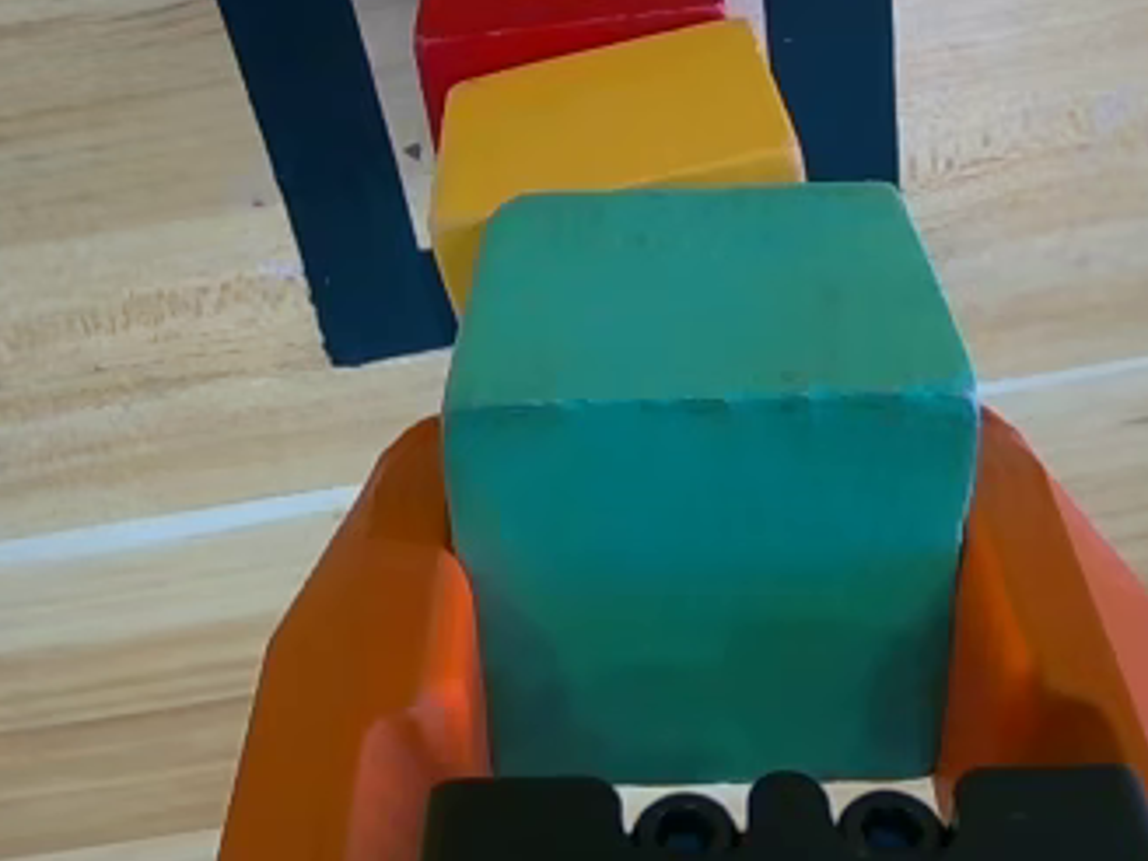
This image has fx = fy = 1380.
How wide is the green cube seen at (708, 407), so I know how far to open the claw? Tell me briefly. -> Best guess: 0.040 meters.
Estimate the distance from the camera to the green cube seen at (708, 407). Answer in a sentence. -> I'd estimate 0.103 meters.
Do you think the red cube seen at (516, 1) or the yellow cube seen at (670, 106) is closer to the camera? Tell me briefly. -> Going with the yellow cube.
